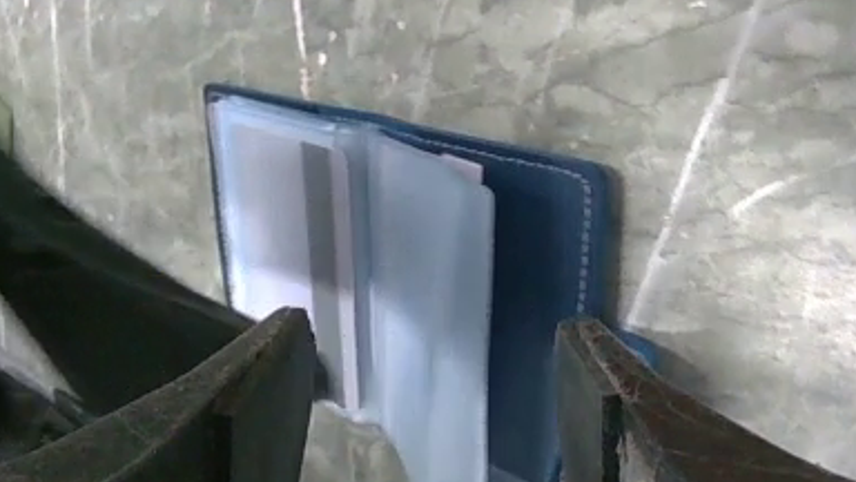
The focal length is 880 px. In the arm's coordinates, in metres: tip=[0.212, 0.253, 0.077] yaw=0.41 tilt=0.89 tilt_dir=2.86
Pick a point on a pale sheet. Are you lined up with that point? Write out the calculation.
Pale sheet: at (409, 284)
Spot straight below the gripper: (661, 223)
Offset right in the picture ≈ -0.068 m
Offset up in the picture ≈ -0.031 m
Picture right, in the arm's axes = (cos(yaw), sin(yaw)) = (cos(0.41), sin(0.41)) = (0.917, 0.399)
Picture up, in the arm's axes = (-sin(yaw), cos(yaw)) = (-0.399, 0.917)
Move = offset right × picture right + offset up × picture up = -0.068 × (0.917, 0.399) + (-0.031) × (-0.399, 0.917) = (-0.050, -0.056) m
Target = tip + move = (0.212, 0.253) + (-0.050, -0.056) = (0.162, 0.197) m
Length of the move = √((-0.050)² + (-0.056)²) = 0.075 m
Lined up (within 0.02 m)? 0.075 ≥ 0.02, so no
